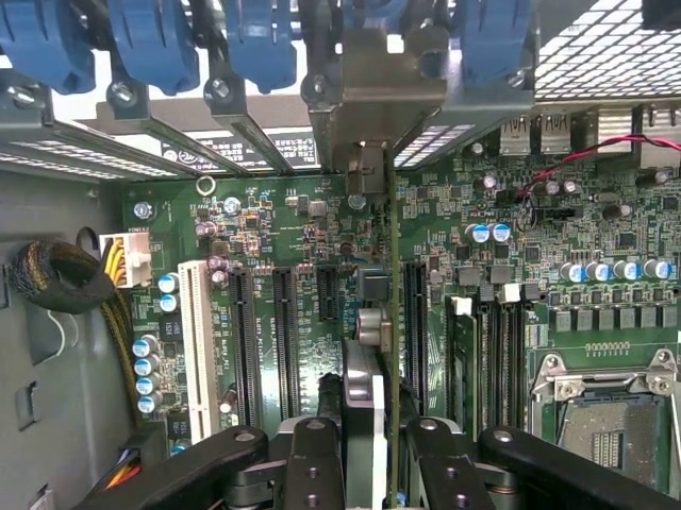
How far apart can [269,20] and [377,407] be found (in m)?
0.096

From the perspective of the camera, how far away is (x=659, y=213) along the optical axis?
198 mm

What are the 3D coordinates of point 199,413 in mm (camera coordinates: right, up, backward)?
(-64, -71, -191)

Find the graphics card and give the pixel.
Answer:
(392, 319)

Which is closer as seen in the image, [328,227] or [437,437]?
[437,437]

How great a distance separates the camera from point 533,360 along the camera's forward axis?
0.669 feet

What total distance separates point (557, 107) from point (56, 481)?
0.788 ft

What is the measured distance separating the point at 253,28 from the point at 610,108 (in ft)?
0.511

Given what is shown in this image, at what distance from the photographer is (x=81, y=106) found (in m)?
0.089

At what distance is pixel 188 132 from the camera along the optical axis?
0.105 metres

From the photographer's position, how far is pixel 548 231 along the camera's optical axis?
19.8 cm

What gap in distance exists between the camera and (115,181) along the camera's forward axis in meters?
0.186

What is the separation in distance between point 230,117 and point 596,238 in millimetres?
183

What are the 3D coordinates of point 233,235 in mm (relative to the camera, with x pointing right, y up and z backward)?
(-50, 12, -196)

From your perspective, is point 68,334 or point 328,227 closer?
point 68,334

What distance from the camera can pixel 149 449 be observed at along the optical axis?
0.187 meters

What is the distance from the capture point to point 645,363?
0.671 ft

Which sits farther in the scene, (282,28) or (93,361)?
(93,361)

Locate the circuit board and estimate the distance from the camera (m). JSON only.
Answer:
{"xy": [318, 255], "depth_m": 0.198}
